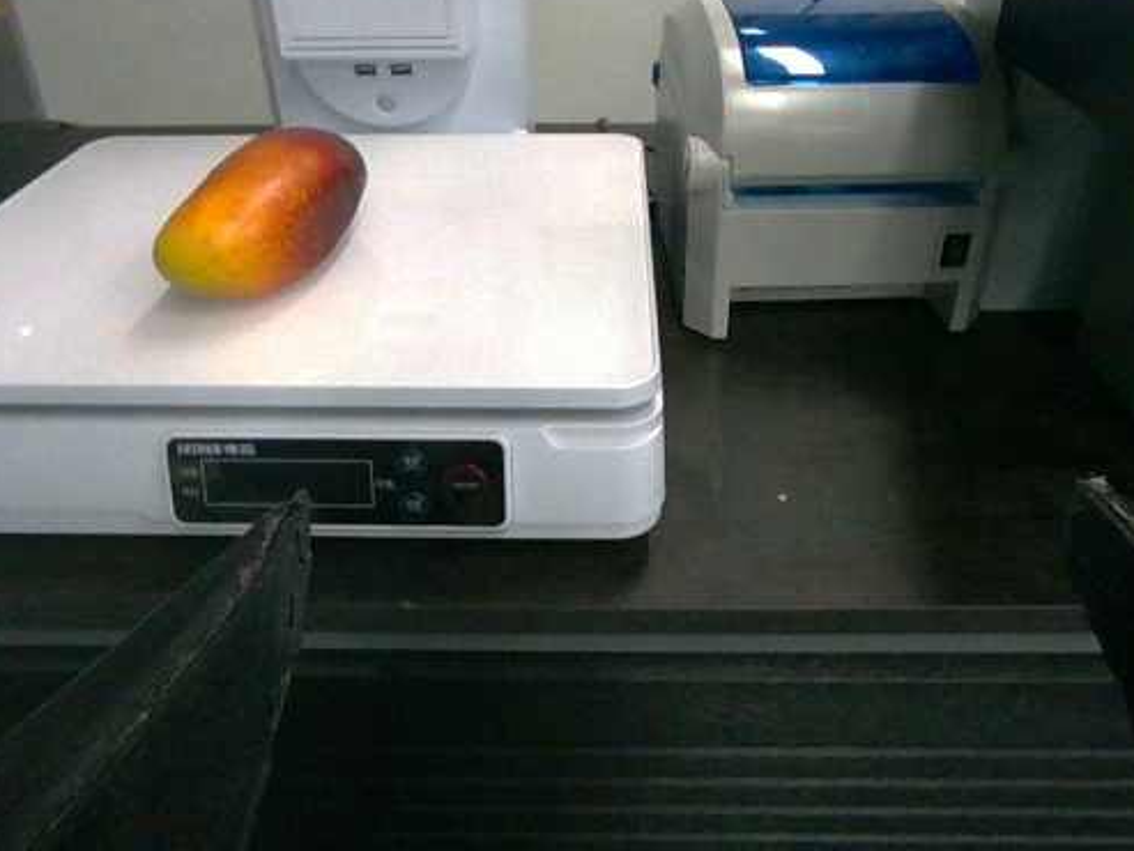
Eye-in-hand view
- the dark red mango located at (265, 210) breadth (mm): 59
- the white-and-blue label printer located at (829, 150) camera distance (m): 0.481
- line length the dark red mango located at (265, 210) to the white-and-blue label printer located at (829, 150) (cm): 27.9
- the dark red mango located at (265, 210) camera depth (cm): 38.2
